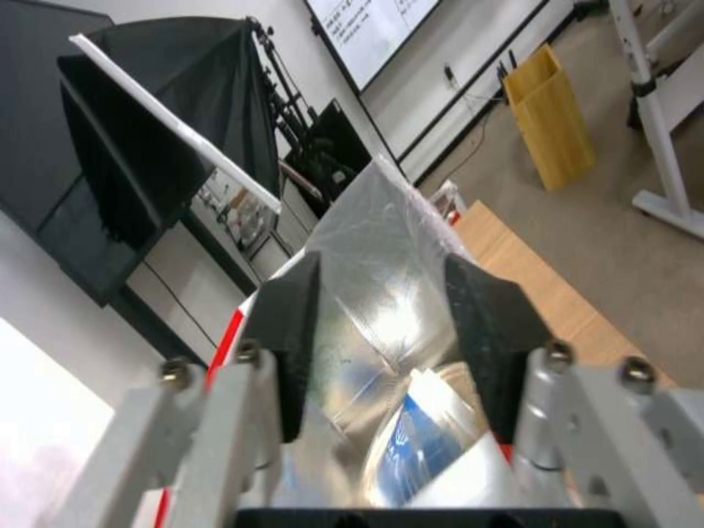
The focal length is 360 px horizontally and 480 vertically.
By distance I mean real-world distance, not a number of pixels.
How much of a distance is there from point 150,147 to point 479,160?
201.0cm

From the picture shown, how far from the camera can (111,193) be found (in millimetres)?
895

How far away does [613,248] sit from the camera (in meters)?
1.381

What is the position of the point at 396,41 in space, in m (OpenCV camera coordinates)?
(0.273, -1.072, 2.246)

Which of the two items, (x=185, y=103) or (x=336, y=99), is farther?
(x=336, y=99)

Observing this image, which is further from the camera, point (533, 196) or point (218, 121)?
point (533, 196)

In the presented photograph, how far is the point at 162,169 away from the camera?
110.9 cm

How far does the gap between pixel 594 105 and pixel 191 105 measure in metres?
2.029

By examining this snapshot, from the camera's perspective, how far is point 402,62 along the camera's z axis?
2.544 meters

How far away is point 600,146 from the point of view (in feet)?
5.693

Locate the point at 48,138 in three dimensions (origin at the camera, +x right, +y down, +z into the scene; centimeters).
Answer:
(-70.8, -22.4, 81.6)

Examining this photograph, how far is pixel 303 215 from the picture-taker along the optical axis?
2.447m

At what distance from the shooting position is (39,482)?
2.748 ft

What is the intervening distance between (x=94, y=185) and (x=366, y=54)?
5.833 feet

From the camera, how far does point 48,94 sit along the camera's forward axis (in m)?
0.871

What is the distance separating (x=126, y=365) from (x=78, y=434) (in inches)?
5.66

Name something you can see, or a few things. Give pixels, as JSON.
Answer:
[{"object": "container", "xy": [425, 440]}]

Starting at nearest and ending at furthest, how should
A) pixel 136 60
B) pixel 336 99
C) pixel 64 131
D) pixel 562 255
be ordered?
1. pixel 64 131
2. pixel 136 60
3. pixel 562 255
4. pixel 336 99
